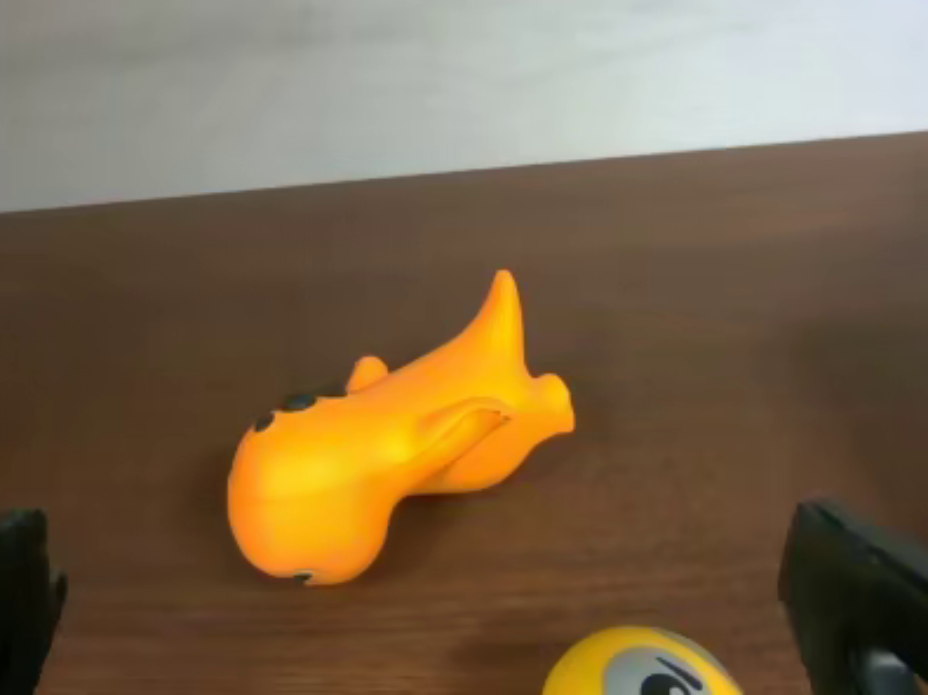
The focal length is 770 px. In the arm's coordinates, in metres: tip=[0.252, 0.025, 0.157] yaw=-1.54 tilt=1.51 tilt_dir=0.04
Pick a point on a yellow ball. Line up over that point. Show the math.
Yellow ball: pixel (630, 660)
Spot straight below the gripper: below the picture
Error right in the picture ≈ 0.040 m
Error up in the picture ≈ 0.054 m
Picture right, in the arm's axes = (cos(yaw), sin(yaw)) = (cos(-1.54), sin(-1.54)) = (0.031, -1.000)
Picture up, in the arm's axes = (-sin(yaw), cos(yaw)) = (1.000, 0.031)
Move = error right * picture right + error up * picture up = 0.040 * (0.031, -1.000) + 0.054 * (1.000, 0.031) = (0.055, -0.038) m
Goal = tip + move = (0.252, 0.025) + (0.055, -0.038) = (0.307, -0.013) m
Length of the move = sqrt(0.055^2 + (-0.038)^2) = 0.067 m
Already lined up (within 0.02 m)? 0.067 >= 0.02, so no
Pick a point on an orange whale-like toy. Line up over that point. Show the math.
Orange whale-like toy: pixel (433, 426)
Spot straight below the gripper: below the picture
Error right in the picture ≈ -0.011 m
Error up in the picture ≈ 0.151 m
Picture right, in the arm's axes = (cos(yaw), sin(yaw)) = (cos(-1.54), sin(-1.54)) = (0.031, -1.000)
Picture up, in the arm's axes = (-sin(yaw), cos(yaw)) = (1.000, 0.031)
Move = error right * picture right + error up * picture up = -0.011 * (0.031, -1.000) + 0.151 * (1.000, 0.031) = (0.151, 0.016) m
Goal = tip + move = (0.252, 0.025) + (0.151, 0.016) = (0.403, 0.041) m
Length of the move = sqrt(0.151^2 + 0.016^2) = 0.152 m
Already lined up (within 0.02 m)? 0.152 >= 0.02, so no
